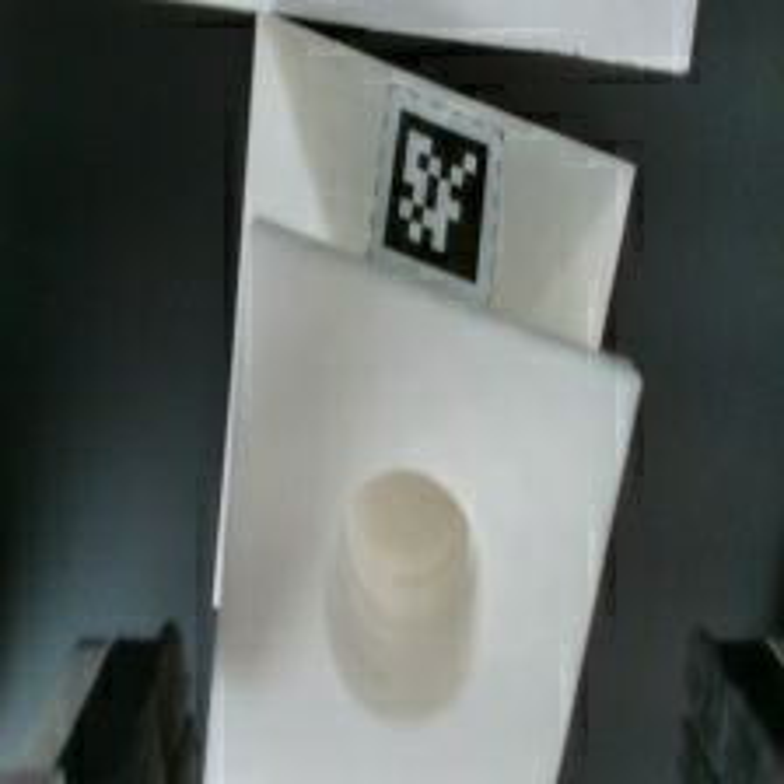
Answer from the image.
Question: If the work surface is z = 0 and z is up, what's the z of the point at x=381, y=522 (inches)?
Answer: It's 1.5 inches up.

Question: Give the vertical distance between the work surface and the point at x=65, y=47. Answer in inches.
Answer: Its height is 0.0 inches.

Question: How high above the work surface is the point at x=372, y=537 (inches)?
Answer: Its height is 1.6 inches.

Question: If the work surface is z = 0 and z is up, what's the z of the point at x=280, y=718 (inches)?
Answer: It's 2.5 inches up.

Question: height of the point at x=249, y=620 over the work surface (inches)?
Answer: Its height is 2.5 inches.

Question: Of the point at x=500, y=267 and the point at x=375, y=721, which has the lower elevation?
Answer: The point at x=500, y=267 is lower.

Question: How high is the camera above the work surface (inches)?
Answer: The camera is at 5.5 inches.

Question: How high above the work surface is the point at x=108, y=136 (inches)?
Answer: Its height is 0.0 inches.

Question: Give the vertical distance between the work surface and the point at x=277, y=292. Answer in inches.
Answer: It's 2.5 inches up.

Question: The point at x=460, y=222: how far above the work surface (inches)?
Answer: It's 0.9 inches up.

